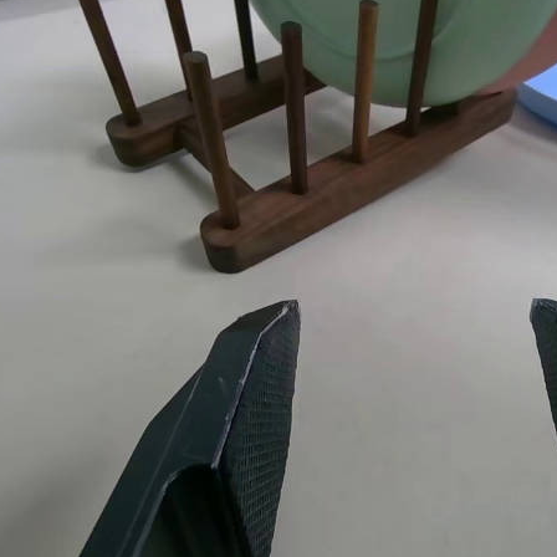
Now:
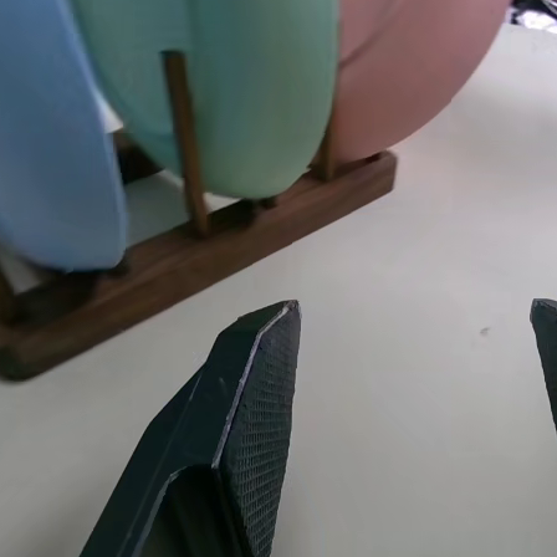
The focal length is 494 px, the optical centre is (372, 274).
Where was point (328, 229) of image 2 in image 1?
[440, 207]
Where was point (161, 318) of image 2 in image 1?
[290, 258]
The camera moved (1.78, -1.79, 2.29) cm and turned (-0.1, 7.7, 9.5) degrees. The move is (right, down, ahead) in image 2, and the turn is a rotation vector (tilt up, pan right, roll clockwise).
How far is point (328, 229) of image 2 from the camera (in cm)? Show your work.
In image 1: (440, 207)
Lens distortion: small
Without the rotation = (440, 207) rotated by (0.1, -7.7, -9.5) degrees = (362, 202)
Parallax in x = 362 − 328 = 34 px
Pixels from centre = 362 − 372 = -10 px
Depth = (focal length × move right − pixels from centre × move ahead) / parallax = (494 × 1.78 − (-10) × 2.29) / 34 = (879.32 − (-22.9)) / 34 = 902.22 / 34 = 26.5 cm
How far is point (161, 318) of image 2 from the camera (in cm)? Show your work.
In image 1: (290, 258)
Lens distortion: small
Without the rotation = (290, 258) rotated by (0.1, -7.7, -9.5) degrees = (218, 276)
Parallax in x = 218 − 161 = 57 px
Pixels from centre = 218 − 372 = -154 px
Depth = (focal length × move right − pixels from centre × move ahead) / parallax = (494 × 1.78 − (-154) × 2.29) / 57 = (879.32 − (-352.66)) / 57 = 1231.98 / 57 = 21.6 cm
